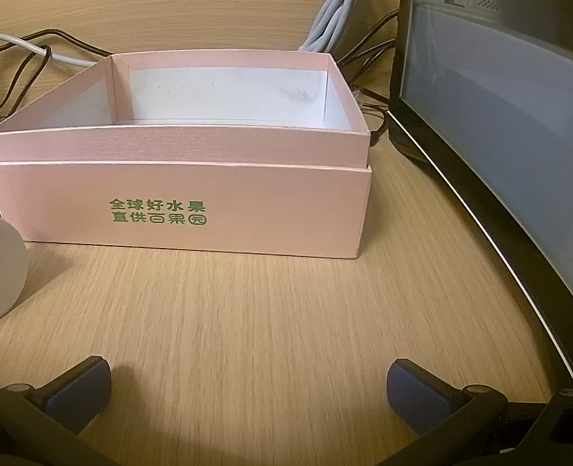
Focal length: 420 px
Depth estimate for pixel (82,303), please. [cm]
18.1 cm
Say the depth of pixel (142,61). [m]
0.343 m
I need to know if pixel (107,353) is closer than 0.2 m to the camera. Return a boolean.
True
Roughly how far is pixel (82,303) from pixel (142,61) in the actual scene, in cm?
25.1 cm
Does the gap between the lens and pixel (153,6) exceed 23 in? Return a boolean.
False
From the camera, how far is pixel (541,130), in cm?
16.1 cm
